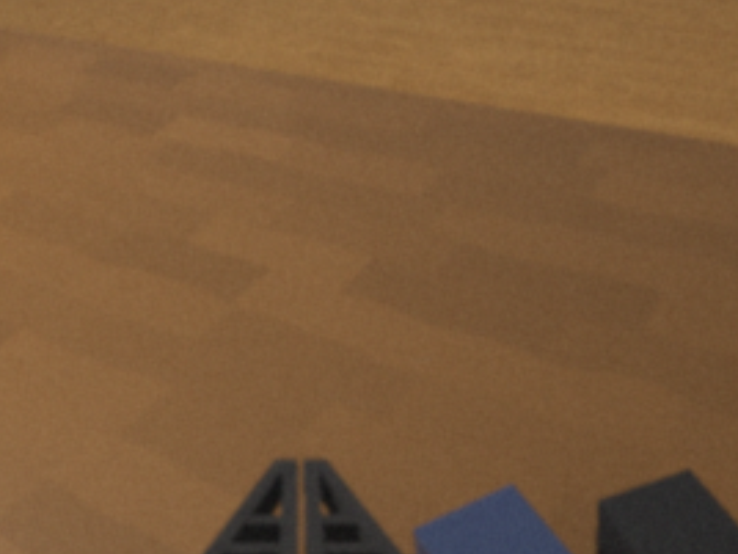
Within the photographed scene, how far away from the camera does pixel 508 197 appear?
68.6cm

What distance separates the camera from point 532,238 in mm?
644

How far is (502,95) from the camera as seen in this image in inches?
85.63

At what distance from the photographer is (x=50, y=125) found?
2.818 feet

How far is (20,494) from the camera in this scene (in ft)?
1.653

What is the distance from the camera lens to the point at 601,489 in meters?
0.479

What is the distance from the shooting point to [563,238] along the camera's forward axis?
2.102 ft
